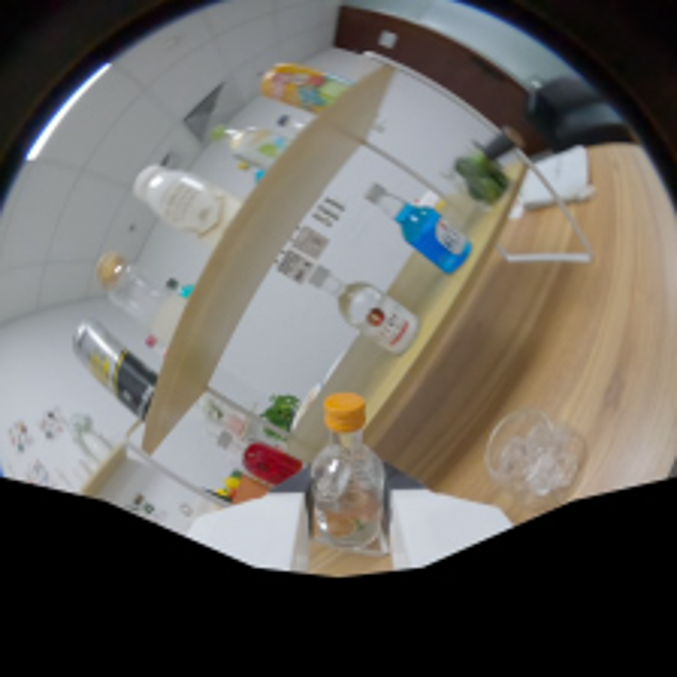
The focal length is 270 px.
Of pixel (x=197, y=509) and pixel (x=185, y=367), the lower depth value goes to pixel (x=185, y=367).
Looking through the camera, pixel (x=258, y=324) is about 202.0 cm away.
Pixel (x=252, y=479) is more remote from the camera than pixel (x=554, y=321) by 46.1 cm.
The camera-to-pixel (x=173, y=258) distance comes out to 183.8 cm.
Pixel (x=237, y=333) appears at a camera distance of 202.4 cm.
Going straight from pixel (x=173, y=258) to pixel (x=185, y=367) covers 216.3 cm.
